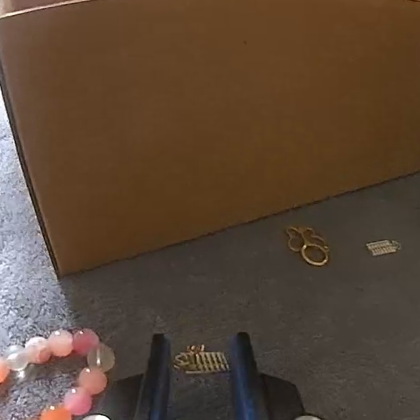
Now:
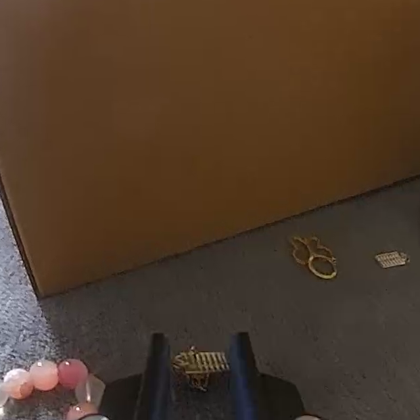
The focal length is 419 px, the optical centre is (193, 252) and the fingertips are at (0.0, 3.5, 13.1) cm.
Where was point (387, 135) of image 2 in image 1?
[385, 135]
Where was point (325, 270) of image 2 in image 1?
[316, 257]
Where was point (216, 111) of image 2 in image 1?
[221, 118]
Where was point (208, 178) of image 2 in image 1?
[213, 174]
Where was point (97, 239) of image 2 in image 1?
[113, 227]
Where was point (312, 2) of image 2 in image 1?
[318, 15]
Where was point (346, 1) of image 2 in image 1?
[351, 14]
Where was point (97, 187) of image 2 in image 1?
[113, 183]
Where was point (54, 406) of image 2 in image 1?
[68, 369]
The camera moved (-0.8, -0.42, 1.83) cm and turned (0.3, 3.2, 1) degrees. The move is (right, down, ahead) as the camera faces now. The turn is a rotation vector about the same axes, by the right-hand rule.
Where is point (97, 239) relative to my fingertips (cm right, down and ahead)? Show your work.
Match in image 1: (113, 227)
Lens distortion: small
With the camera's turn undone = (113, 227) rotated by (-0.3, -3.2, -1) degrees = (88, 231)
Parallax in x = 88 − 97 = -9 px, too small to triangulate
Depth ≈ 14.6 cm
Right of the camera = (x − centre x) × depth / focal length = (97 − 193) × 14.6 / 419 = -3.3 cm
Down from the camera = (y − centre y) × depth / focal length = (239 − 252) × 14.6 / 419 = -0.5 cm
From the fingertips = (right, down, depth) − fingertips = (-3.3, -0.5, 14.6) − (0.0, 3.5, 13.1) = (-3.3, -4.0, 1.5) cm
If I closed now, would that point be between the fingertips? no
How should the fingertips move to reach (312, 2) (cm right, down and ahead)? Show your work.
Match in image 1: (318, 15)
Lens distortion: too large to triangulate
Depth ≈ 11.6 cm
Right of the camera ≈ 3.9 cm
Down from the camera ≈ -8.3 cm
From the fingertips = (right, down, depth) − fingertips = (3.9, -8.3, 11.6) − (0.0, 3.5, 13.1) = (3.9, -11.8, -1.5) cm
If I closed now, would that point be between the fingertips? no
